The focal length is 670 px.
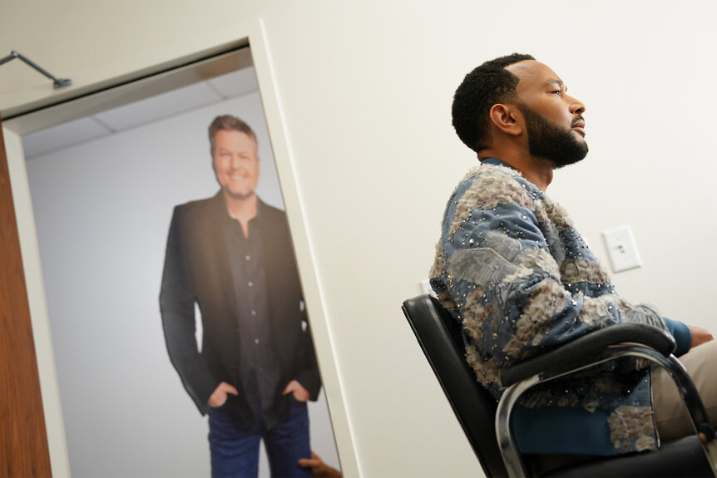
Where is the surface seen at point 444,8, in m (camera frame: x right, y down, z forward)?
(0.29, -0.77, 2.25)

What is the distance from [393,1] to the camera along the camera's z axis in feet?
7.52

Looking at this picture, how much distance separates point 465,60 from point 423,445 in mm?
1238

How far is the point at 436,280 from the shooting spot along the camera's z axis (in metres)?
1.32

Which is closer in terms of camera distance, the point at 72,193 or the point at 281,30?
the point at 281,30

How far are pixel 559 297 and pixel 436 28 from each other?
1448 mm

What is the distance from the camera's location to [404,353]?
2104mm

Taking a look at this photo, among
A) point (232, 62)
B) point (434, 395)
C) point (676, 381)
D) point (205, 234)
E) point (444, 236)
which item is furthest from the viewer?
point (205, 234)

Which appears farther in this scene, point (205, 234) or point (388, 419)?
point (205, 234)

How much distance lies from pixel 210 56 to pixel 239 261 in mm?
1725

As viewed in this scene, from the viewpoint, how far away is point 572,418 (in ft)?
3.53

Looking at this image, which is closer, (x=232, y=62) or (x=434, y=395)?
(x=434, y=395)

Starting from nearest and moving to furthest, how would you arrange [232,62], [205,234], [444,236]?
[444,236], [232,62], [205,234]

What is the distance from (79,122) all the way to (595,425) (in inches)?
149

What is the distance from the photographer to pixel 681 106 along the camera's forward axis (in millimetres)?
2072

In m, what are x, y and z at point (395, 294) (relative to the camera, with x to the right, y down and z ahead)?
(0.12, 0.18, 2.13)

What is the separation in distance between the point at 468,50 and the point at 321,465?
2.48 metres

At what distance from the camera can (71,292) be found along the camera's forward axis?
13.7ft

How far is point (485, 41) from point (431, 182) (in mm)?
499

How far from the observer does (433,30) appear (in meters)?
2.24

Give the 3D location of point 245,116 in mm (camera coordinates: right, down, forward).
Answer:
(-702, -762, 4176)

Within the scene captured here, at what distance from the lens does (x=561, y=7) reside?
2188mm

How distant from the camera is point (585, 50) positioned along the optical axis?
2.15 meters
